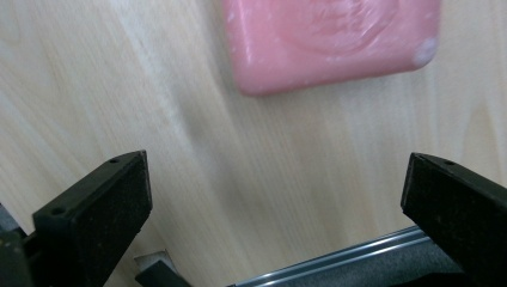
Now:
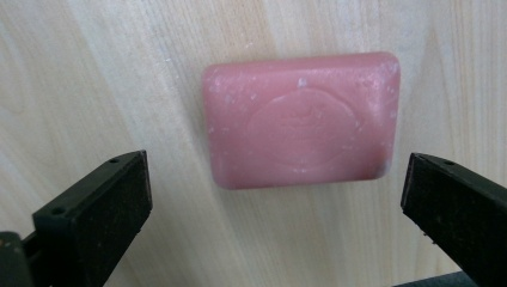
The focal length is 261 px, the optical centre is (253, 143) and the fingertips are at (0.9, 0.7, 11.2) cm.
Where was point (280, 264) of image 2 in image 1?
[310, 202]
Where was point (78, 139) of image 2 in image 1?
[82, 69]
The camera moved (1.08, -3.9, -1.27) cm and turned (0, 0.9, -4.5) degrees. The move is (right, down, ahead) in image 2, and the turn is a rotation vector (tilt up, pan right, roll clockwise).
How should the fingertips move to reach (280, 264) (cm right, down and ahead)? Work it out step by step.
Same point in image 1: (310, 202)
Lens distortion: small
With the camera's turn undone = (310, 202) rotated by (0, -0.9, 4.5) degrees = (301, 206)
Shift in y = 206 - 264 = -58 px
Pixels from centre = 206 - 143 = 63 px
Depth = (focal length * move down - pixels from centre * move ahead) / shift = (261 * (-3.9) - 63 * (-1.27)) / (-58) = (-1017.9 - (-80.01)) / (-58) = -937.89 / (-58) = 16.2 cm
Right of the camera = (x - centre x) * depth / focal length = (280 - 253) * 16.2 / 261 = 1.7 cm
Down from the camera = (y - centre y) * depth / focal length = (264 - 143) * 16.2 / 261 = 7.5 cm
From the fingertips = (right, down, depth) - fingertips = (1.7, 7.5, 16.2) - (0.9, 0.7, 11.2) = (0.8, 6.8, 5.0) cm
Would the fingertips close on that exact spot? no
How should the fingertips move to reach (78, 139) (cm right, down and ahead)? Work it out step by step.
Same point in image 1: (82, 69)
Lens distortion: small
With the camera's turn undone = (82, 69) rotated by (0, -0.9, 4.5) degrees = (83, 55)
Shift in y = 55 - 139 = -84 px
Pixels from centre = 55 - 143 = -88 px
Depth = (focal length * move down - pixels from centre * move ahead) / shift = (261 * (-3.9) - (-88) * (-1.27)) / (-84) = (-1017.9 - 111.76) / (-84) = -1129.66 / (-84) = 13.4 cm
Right of the camera = (x - centre x) * depth / focal length = (78 - 253) * 13.4 / 261 = -9.0 cm
Down from the camera = (y - centre y) * depth / focal length = (139 - 143) * 13.4 / 261 = -0.2 cm
From the fingertips = (right, down, depth) - fingertips = (-9.0, -0.2, 13.4) - (0.9, 0.7, 11.2) = (-9.9, -0.9, 2.2) cm
Would the fingertips close on that exact spot? no
